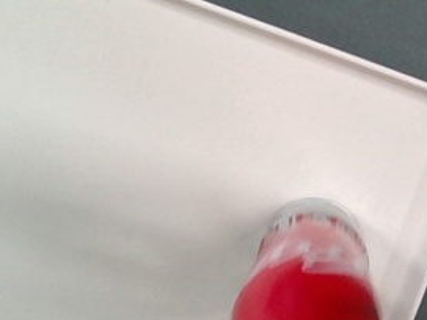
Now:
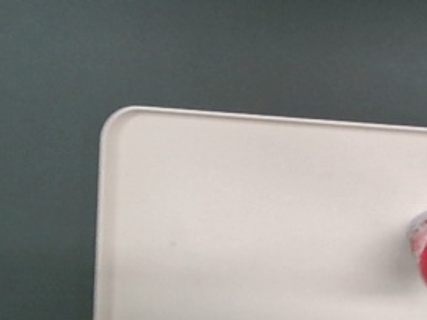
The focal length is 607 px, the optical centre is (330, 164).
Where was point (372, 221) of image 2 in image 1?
[206, 197]
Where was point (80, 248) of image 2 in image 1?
out of view
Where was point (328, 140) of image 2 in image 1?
[163, 25]
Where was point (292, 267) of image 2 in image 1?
[38, 240]
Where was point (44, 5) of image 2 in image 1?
out of view
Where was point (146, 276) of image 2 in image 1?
out of view
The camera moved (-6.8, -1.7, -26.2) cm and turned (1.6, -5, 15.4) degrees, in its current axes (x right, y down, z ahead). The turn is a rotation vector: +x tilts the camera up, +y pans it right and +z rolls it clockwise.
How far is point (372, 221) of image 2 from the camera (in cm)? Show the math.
Same point in image 1: (206, 197)
Lens distortion: small
Without the rotation = (206, 197) rotated by (-1.6, 5, -15.4) degrees = (275, 238)
Parallax in x = 275 - 372 = -97 px
Pixels from centre = 275 - 330 = -55 px
Depth = (focal length * move right - pixels from centre * move ahead) / parallax = (607 * (-6.8) - (-55) * (-26.2)) / (-97) = (-4127.6 - 1441) / (-97) = -5568.6 / (-97) = 57.4 cm
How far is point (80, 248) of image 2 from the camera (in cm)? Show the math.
Same point in image 1: out of view, so can't triangulate
Depth ~ 57.8 cm
